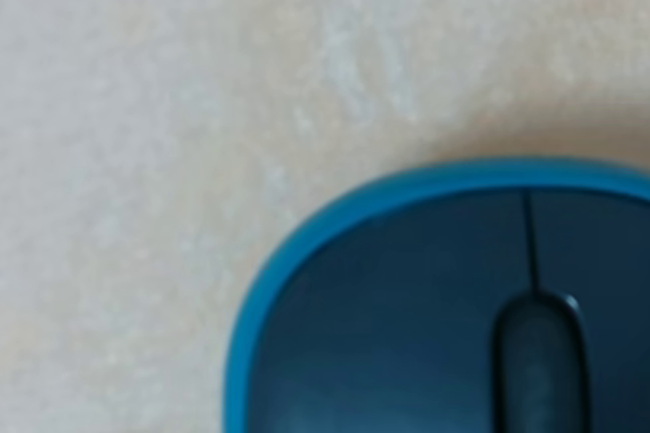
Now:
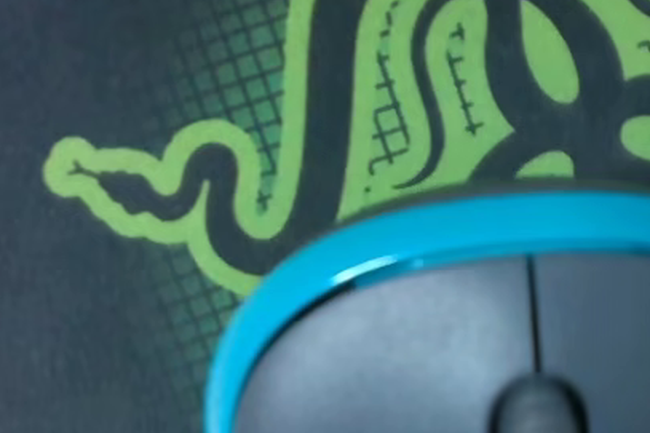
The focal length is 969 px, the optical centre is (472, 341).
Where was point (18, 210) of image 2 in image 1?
out of view
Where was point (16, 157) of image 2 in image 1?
out of view
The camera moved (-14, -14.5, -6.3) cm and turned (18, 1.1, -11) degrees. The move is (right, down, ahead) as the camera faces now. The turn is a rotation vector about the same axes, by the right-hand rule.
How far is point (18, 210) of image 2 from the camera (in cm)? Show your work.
In image 1: out of view, so can't triangulate
Depth by eye ~ 16.4 cm
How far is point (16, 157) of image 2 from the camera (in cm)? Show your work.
In image 1: out of view, so can't triangulate
Depth by eye ~ 16.3 cm
